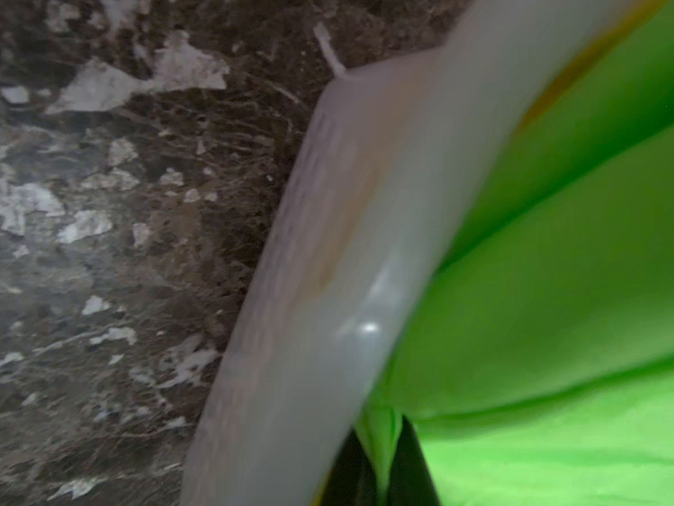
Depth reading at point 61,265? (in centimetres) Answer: Approximately 13.6 cm
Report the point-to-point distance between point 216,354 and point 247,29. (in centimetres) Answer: Approximately 12.9 cm
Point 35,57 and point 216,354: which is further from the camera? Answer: Point 216,354
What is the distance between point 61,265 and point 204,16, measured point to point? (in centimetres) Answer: Approximately 8.9 cm
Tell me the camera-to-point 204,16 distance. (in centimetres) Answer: Approximately 11.4 cm
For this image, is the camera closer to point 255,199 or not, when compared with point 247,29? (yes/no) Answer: No
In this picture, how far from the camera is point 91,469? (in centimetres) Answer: Approximately 18.8 cm
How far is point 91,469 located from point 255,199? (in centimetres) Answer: Approximately 13.6 cm
